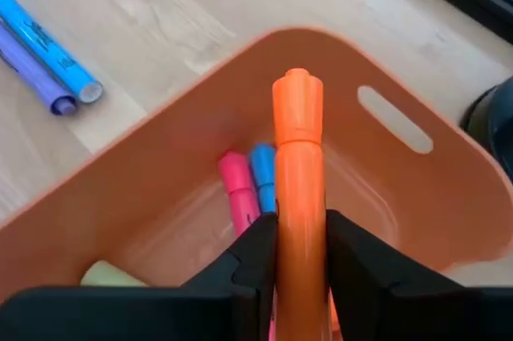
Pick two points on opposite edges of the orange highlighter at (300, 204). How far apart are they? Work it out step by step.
Physical span ≈ 1.5 cm
Endpoints: (277, 205), (325, 204)
Span in the image = √((325 - 277)² + (205 - 204)²) = 48 px
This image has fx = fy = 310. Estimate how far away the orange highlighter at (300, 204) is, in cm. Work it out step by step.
Depth = focal length × physical span / span in the image = 310 × 1.5 / 48 = 9.7 cm
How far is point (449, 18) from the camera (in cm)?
26.6
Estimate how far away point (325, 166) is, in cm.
21.0
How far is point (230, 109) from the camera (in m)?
0.170
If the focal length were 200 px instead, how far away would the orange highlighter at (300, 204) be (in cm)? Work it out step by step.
Depth = focal length × physical span / span in the image = 200 × 1.5 / 48 = 6.2 cm
